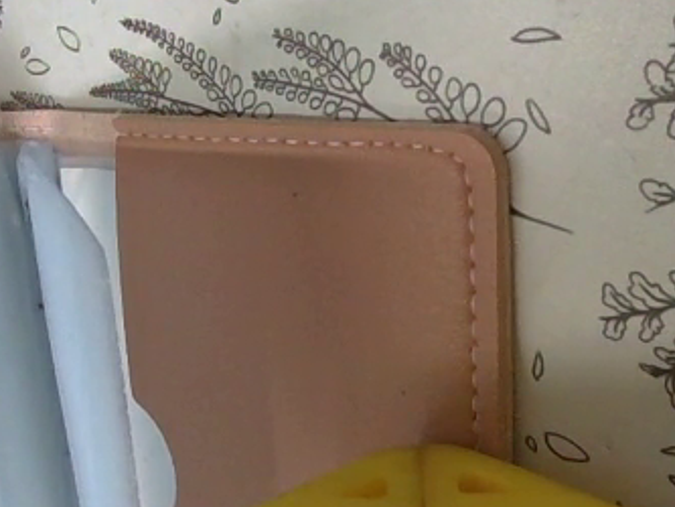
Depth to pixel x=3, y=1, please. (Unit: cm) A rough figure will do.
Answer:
Roughly 13 centimeters
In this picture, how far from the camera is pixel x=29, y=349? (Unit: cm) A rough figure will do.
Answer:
Roughly 13 centimeters
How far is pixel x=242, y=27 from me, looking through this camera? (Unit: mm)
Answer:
Roughly 99 millimeters
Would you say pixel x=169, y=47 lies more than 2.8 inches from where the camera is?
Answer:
Yes
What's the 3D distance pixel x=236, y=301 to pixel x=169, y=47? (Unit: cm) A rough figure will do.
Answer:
Roughly 4 centimeters
